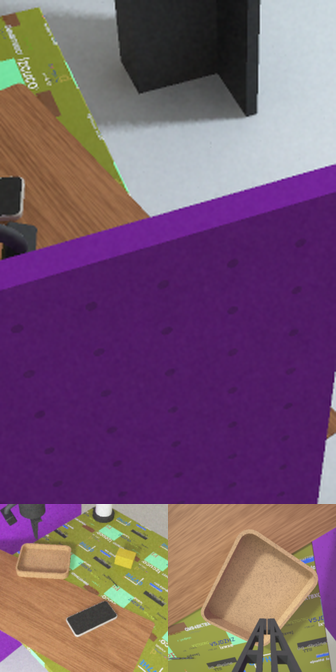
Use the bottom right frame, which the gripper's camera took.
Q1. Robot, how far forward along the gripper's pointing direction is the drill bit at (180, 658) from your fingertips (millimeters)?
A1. 100

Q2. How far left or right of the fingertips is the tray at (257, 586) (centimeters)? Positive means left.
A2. +1.7

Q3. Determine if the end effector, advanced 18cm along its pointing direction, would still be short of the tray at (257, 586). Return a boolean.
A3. False

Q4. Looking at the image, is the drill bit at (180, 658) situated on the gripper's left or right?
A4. left

